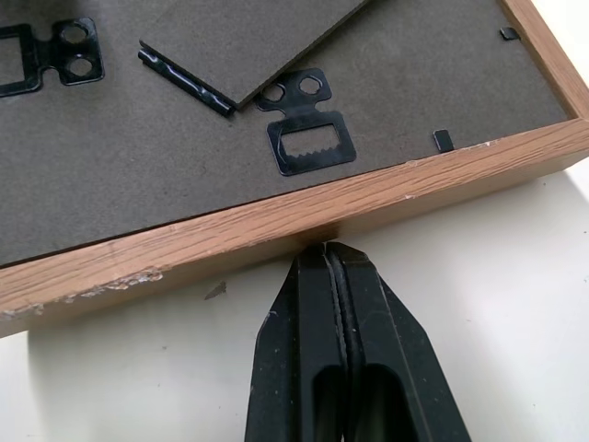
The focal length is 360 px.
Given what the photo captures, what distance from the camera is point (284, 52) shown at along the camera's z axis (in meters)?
0.098

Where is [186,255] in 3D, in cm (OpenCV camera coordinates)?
(-2.2, 0.7, 7.7)

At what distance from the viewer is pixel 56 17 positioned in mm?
101

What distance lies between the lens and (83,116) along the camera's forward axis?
0.296ft

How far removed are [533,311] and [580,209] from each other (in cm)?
4.4

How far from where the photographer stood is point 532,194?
12.3 centimetres

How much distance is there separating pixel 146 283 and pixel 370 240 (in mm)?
66

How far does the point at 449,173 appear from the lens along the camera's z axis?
0.306ft

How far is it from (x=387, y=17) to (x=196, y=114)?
0.226 feet

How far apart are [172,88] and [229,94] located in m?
0.016

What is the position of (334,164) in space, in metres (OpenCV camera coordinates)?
(0.011, -0.014, 0.092)

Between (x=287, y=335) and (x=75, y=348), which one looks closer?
(x=287, y=335)

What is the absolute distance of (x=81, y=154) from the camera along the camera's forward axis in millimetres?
87

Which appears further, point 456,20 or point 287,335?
point 456,20

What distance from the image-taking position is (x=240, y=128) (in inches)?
3.69

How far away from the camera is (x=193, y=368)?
0.095 meters

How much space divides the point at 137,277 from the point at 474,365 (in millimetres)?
91

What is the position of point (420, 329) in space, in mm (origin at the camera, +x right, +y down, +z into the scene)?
(24, 20, 66)

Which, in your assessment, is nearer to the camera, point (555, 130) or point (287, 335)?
point (287, 335)

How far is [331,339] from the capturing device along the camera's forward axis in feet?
0.201

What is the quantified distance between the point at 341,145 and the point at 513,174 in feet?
0.169
